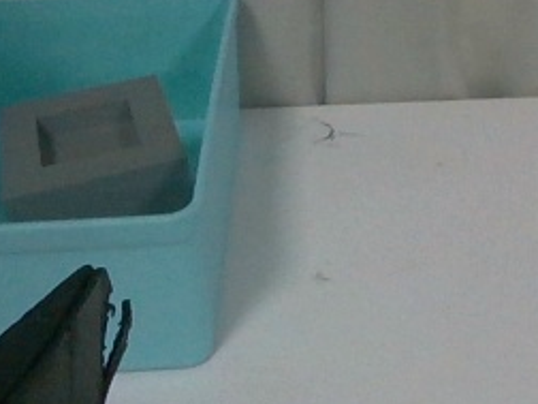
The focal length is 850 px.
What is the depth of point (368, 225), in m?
0.505
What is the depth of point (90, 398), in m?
0.093
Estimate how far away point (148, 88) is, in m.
0.481
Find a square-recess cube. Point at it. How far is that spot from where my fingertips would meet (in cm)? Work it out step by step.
Where the fingertips would meet: pixel (419, 274), depth: about 10.0 cm
Square-recess cube: pixel (97, 152), depth: about 44.5 cm
Forward = object depth - fingertip depth = 44.5 - 10.0 = 34.5 cm
Right of the fingertips: about -14.2 cm
Down from the fingertips: about 1.4 cm
Total distance = sqrt(forward^2 + right^2 + down^2) = sqrt(34.5^2 + (-14.2)^2 + 1.4^2) = 37.3 cm
